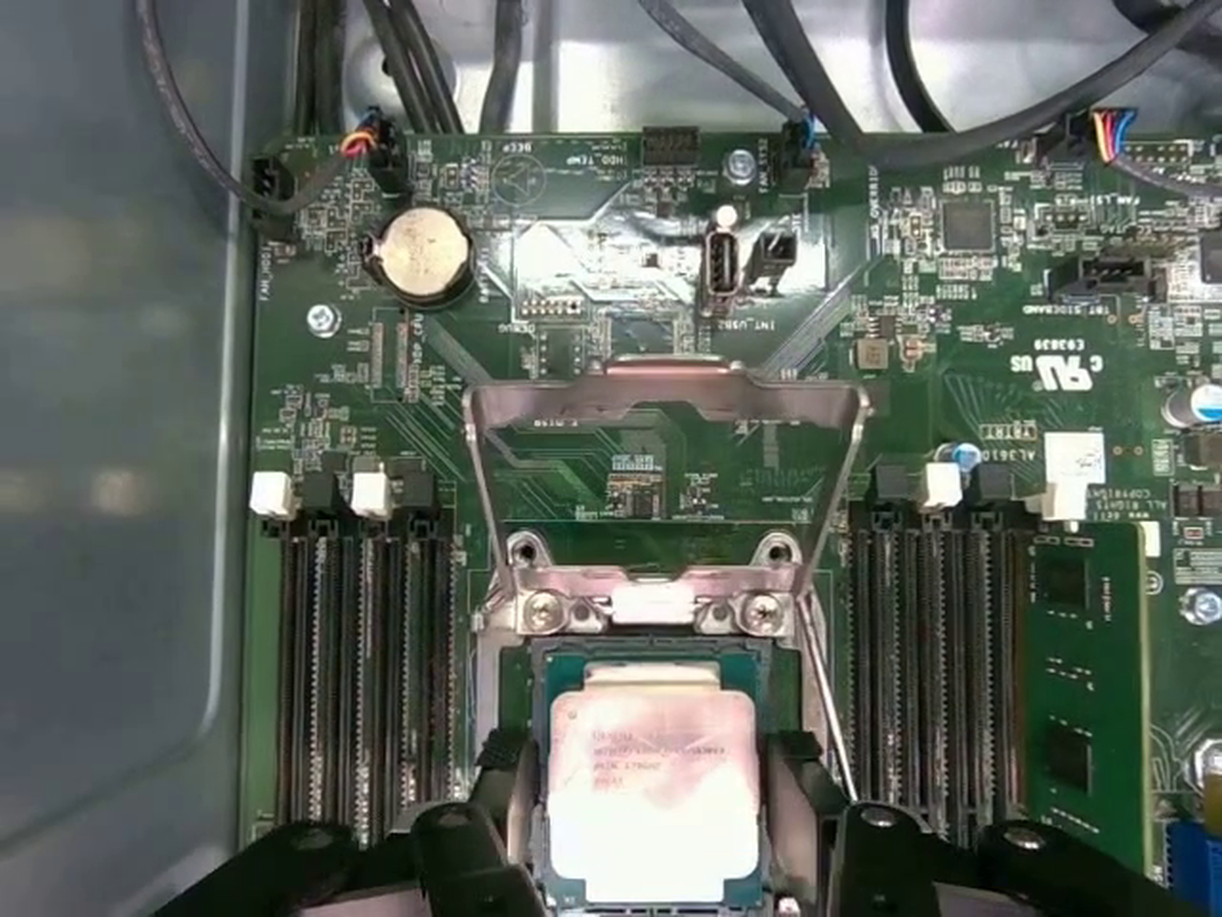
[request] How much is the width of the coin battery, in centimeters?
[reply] roughly 2.2 cm
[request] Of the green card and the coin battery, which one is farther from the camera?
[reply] It's the coin battery.
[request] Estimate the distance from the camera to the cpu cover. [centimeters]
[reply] 16.7 cm.
